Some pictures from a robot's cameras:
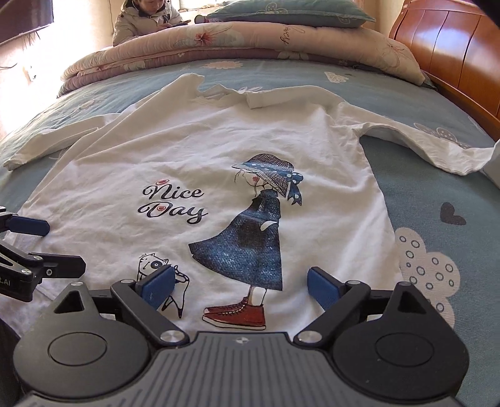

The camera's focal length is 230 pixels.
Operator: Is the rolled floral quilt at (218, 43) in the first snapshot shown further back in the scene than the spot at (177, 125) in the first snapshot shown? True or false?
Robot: true
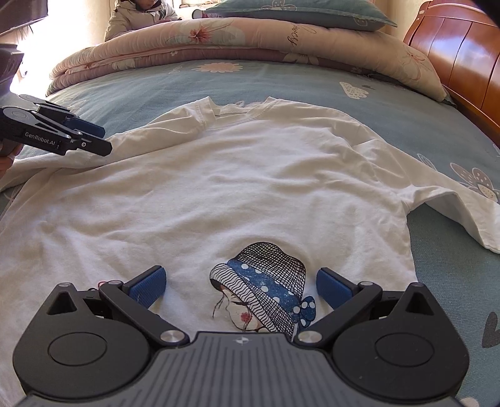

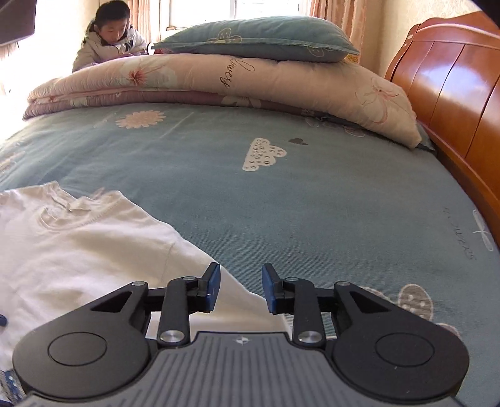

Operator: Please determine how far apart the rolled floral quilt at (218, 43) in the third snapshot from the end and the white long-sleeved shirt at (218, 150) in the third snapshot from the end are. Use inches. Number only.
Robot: 30.5
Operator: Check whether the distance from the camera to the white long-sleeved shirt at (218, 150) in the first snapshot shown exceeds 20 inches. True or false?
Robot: false
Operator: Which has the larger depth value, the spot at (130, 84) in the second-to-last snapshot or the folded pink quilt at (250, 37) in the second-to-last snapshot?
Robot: folded pink quilt at (250, 37) in the second-to-last snapshot
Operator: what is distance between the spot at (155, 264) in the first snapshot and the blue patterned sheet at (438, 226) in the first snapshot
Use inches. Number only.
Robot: 10.4
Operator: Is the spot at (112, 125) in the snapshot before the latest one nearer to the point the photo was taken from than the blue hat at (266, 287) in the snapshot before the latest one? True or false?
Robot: false
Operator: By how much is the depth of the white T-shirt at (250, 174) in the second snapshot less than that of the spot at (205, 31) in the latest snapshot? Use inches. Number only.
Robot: 15.9
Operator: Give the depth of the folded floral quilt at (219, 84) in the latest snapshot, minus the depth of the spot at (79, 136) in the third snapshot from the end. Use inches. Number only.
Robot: 10.3
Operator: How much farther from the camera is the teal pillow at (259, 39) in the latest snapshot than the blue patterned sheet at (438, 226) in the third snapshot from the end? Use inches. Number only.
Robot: 15.3
